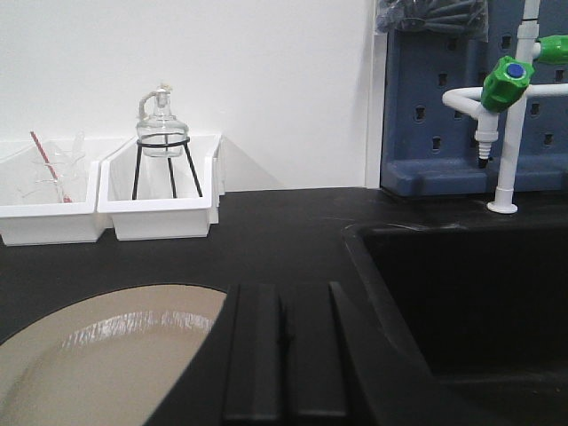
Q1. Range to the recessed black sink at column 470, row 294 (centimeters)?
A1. Around 68.2 cm.

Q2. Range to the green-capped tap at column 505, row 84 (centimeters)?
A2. Around 45.3 cm.

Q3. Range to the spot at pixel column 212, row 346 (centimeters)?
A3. Around 8.8 cm.

